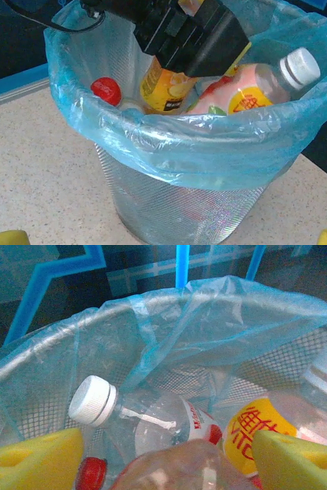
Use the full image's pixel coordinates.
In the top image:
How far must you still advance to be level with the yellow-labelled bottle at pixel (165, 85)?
Around 22.2 cm forward.
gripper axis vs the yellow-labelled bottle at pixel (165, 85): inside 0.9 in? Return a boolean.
true
